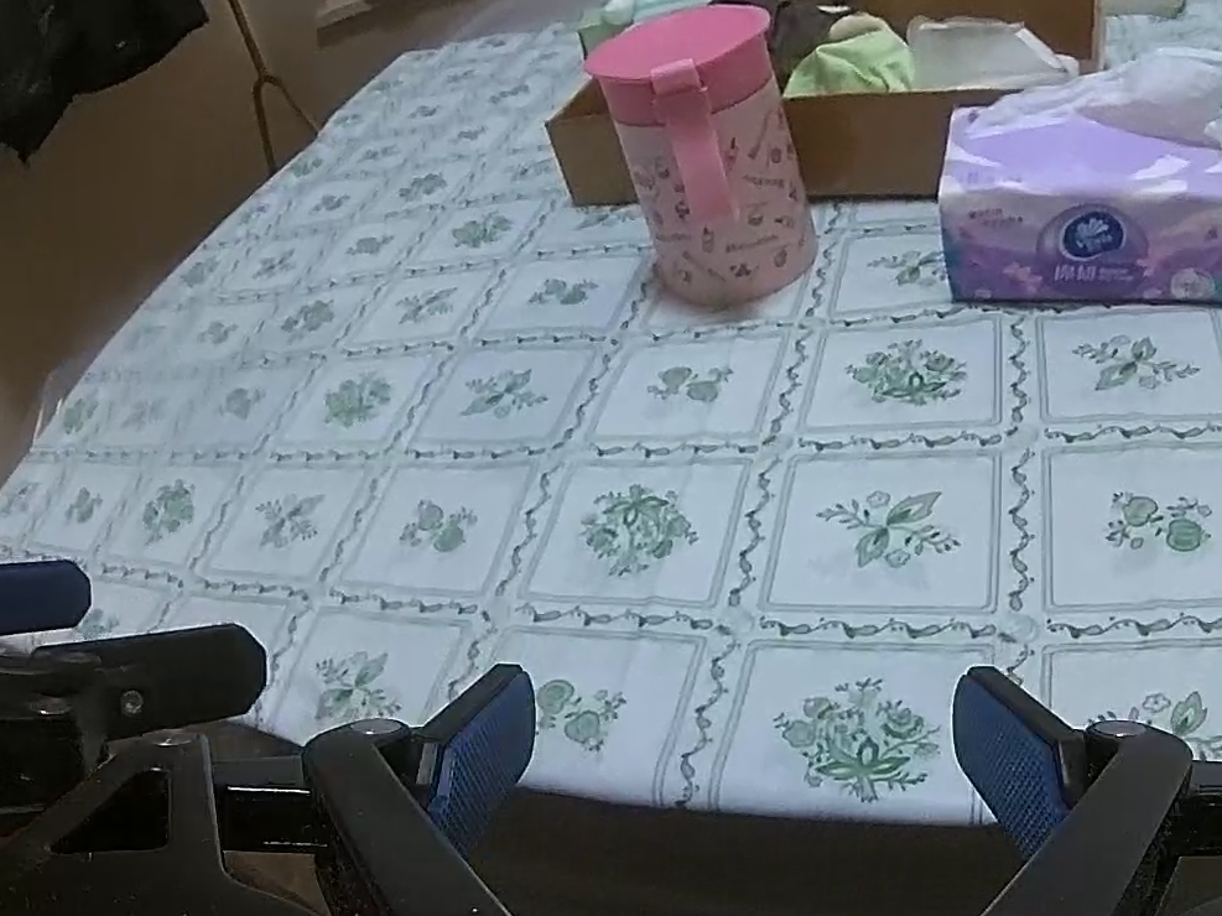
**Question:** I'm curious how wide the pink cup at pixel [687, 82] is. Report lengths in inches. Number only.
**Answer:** 3.2

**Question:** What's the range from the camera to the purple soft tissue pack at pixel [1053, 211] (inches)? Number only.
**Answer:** 14.8

